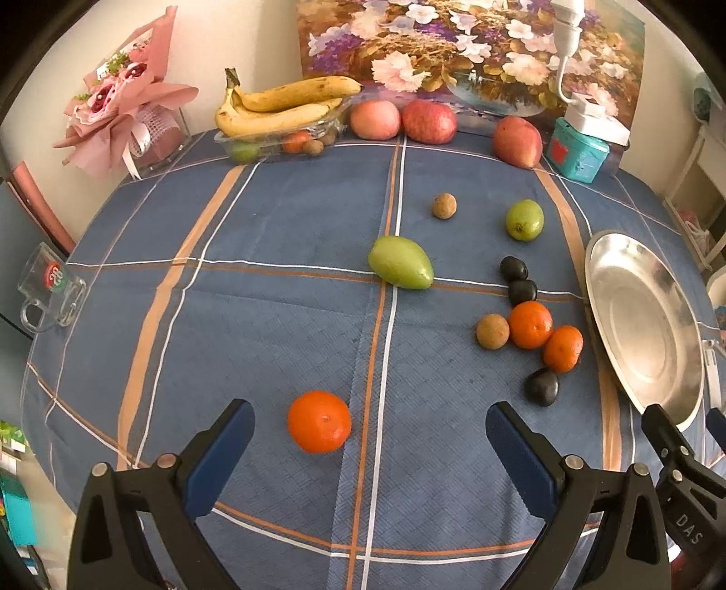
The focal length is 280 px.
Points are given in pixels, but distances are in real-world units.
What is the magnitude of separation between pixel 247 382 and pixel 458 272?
19.0 centimetres

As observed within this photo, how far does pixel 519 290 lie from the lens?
0.649 feet

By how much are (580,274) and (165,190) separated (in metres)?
0.574

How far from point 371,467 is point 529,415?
117 mm

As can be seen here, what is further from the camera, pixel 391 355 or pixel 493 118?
pixel 493 118

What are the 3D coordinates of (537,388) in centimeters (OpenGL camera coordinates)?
(11.8, -4.8, -16.2)

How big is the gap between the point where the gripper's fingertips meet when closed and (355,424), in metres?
0.056

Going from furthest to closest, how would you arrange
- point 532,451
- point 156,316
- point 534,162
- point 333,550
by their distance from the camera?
point 534,162, point 156,316, point 333,550, point 532,451

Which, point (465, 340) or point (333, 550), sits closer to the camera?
point (333, 550)

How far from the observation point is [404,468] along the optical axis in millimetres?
159

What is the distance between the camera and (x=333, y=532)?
0.138m

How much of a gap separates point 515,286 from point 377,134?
275 millimetres

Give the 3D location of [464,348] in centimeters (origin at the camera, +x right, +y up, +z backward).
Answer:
(7.1, -2.2, -19.4)

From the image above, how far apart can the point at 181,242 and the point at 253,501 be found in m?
0.277

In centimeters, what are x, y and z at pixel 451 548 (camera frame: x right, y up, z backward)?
(5.4, -14.8, -12.9)

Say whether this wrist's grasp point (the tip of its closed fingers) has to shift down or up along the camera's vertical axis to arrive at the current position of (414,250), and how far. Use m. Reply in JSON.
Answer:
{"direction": "up", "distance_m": 0.085}

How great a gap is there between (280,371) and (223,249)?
14.8cm

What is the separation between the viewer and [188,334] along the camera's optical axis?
20.8 cm

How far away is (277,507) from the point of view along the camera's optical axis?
0.147 metres

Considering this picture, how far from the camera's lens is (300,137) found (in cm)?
29.0

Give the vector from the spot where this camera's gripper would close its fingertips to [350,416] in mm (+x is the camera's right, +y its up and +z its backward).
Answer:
(-10, -25, -32)

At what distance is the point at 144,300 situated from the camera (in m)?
0.228

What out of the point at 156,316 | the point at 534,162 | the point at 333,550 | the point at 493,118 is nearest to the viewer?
the point at 333,550

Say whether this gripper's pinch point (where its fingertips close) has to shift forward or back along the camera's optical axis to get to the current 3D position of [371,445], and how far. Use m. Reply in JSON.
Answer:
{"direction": "forward", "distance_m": 0.036}

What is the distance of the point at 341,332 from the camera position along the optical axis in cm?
20.4

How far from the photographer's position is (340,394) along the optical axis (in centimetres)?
18.3
